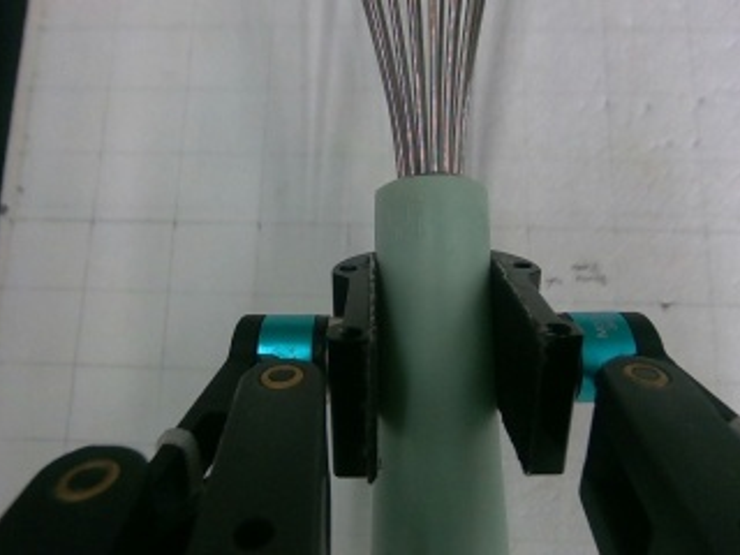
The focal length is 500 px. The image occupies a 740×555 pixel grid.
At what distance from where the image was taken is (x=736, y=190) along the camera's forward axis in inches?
5.19

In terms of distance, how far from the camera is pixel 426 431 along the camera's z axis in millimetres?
77

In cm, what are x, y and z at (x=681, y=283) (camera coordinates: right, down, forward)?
(8.1, 0.2, 12.9)

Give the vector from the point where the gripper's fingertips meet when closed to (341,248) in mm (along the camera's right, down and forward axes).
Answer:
(-18, -14, 22)

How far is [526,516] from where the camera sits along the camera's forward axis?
4.81 inches

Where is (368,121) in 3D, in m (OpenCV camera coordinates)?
(0.000, -0.043, 0.140)

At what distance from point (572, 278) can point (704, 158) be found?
0.163 ft

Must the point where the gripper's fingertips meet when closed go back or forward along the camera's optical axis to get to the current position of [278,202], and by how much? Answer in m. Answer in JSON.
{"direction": "forward", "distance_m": 0.026}

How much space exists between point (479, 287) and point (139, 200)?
10.3 cm

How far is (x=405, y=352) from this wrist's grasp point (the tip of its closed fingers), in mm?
33

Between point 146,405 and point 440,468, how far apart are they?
0.290 ft

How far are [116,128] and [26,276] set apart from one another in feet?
0.157

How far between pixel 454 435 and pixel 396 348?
16mm

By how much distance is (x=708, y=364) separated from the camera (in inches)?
4.93

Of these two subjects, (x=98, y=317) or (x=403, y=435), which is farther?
(x=98, y=317)

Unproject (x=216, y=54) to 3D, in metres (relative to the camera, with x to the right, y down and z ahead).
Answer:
(-0.044, -0.065, 0.146)

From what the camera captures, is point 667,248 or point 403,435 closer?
point 403,435

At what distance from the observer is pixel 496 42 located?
142mm

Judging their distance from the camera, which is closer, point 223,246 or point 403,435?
point 403,435

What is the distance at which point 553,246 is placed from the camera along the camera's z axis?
0.433 feet

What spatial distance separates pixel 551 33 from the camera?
141mm

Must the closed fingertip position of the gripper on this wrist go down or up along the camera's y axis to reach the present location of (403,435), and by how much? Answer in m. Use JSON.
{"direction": "down", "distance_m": 0.018}

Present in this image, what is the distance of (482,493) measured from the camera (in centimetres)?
7.8

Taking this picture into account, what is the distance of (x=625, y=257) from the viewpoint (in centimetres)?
13.0
